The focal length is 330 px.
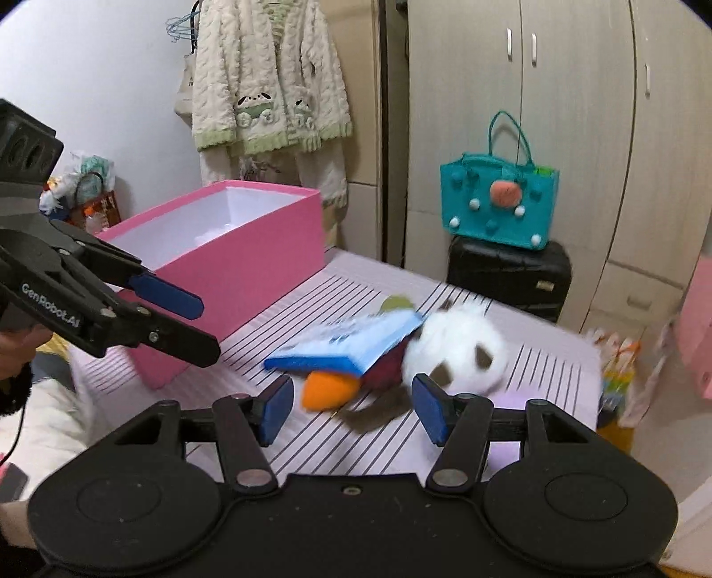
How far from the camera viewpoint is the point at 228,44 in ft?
2.242

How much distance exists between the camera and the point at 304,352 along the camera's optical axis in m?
0.255

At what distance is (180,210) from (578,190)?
1.007 m

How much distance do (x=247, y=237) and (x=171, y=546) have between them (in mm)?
313

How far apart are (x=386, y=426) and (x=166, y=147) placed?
5.088ft

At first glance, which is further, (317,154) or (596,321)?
(317,154)

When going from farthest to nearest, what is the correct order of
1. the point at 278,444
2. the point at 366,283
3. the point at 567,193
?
1. the point at 567,193
2. the point at 366,283
3. the point at 278,444

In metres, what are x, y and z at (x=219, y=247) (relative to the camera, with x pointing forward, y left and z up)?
(0.292, 0.123, 0.057)

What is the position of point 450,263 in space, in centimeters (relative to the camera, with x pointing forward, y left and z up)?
(88.5, -27.7, 12.4)

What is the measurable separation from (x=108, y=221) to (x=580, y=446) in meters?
1.332

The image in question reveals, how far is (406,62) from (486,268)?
894 millimetres

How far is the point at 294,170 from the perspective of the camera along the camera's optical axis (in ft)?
4.424

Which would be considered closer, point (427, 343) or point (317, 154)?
point (427, 343)

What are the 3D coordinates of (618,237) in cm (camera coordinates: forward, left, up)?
(75.7, -82.5, 21.9)

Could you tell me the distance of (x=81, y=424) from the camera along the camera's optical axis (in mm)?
232

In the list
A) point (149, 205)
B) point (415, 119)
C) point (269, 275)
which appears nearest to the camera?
point (269, 275)

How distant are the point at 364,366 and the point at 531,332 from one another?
23.4cm

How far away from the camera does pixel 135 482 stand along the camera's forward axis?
4.7cm

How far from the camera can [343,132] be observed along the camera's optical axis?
1.041 meters

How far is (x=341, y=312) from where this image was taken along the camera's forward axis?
0.375 m

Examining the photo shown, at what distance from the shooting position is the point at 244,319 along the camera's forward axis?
35.3 centimetres

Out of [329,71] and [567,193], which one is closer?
[567,193]

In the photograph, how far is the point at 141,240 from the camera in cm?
39.5
